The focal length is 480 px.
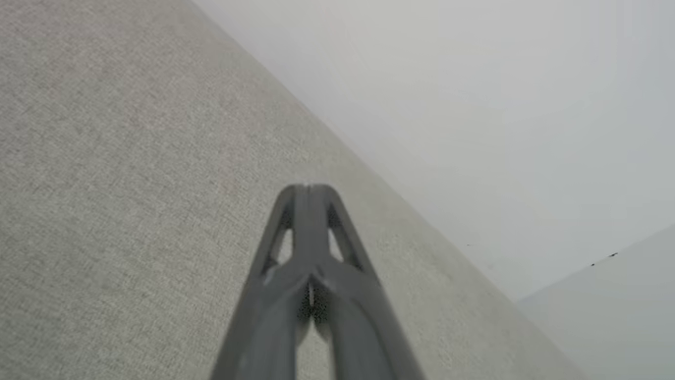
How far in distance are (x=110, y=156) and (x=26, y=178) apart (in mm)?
43

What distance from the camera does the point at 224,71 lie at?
1.185ft

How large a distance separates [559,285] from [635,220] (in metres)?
0.176

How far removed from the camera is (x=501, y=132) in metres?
0.675

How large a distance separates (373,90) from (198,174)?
40.5 cm

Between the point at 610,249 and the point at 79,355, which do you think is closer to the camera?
the point at 79,355

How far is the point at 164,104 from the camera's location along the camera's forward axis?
281mm

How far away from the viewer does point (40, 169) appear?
0.654 ft

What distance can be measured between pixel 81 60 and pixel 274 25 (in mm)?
357

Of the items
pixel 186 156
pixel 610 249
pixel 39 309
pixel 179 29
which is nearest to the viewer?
pixel 39 309

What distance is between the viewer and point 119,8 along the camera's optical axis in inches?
12.05

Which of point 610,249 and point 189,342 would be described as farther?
point 610,249

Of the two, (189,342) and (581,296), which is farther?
(581,296)

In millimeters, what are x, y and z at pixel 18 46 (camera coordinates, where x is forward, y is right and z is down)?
(223, -159, -71)

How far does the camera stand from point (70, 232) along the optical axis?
19.7 cm

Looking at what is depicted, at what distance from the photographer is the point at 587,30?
56.5 cm

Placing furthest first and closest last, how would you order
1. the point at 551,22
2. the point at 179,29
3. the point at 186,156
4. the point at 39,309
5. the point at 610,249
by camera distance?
the point at 610,249
the point at 551,22
the point at 179,29
the point at 186,156
the point at 39,309

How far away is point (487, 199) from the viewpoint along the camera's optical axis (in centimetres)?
76.2

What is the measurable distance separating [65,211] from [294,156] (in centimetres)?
18.5

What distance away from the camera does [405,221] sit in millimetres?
448

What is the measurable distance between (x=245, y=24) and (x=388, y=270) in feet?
1.196

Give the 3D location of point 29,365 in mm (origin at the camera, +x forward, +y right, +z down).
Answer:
(168, -106, 61)

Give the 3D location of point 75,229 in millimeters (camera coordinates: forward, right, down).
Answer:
(199, -109, 16)
